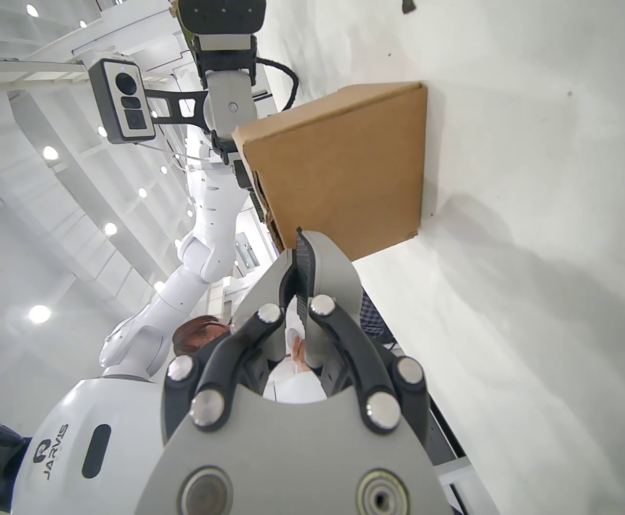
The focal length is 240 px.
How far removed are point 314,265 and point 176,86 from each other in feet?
23.962

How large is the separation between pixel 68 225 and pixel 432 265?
5.076 metres

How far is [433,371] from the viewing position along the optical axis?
19.6 centimetres

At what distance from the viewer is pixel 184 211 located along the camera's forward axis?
19.336 ft

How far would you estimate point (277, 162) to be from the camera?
94mm

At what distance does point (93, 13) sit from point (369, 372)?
635.0 cm

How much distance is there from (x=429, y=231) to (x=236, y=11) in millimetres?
181

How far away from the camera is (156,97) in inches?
9.00

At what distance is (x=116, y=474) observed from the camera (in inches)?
10.82

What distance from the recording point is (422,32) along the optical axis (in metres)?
0.075

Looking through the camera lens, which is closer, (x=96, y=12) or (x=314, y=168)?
(x=314, y=168)

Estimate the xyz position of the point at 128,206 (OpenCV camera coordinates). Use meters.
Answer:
(-3.418, -0.768, 4.270)

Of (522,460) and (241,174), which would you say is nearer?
(522,460)

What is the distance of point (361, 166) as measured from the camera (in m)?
0.103

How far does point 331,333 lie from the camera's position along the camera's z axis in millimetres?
74

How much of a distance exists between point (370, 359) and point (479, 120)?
0.263 ft

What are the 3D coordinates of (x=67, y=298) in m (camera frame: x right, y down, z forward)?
(-3.714, 0.796, 3.326)

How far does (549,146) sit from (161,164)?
22.514 feet

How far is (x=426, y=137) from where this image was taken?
0.098 meters

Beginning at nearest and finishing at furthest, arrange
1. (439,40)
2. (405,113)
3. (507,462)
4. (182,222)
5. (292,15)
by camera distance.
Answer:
(439,40)
(405,113)
(507,462)
(292,15)
(182,222)

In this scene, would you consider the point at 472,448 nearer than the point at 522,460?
No

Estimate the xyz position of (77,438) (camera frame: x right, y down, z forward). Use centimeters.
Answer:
(-32.4, 27.1, 28.4)

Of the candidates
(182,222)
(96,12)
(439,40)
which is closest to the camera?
(439,40)
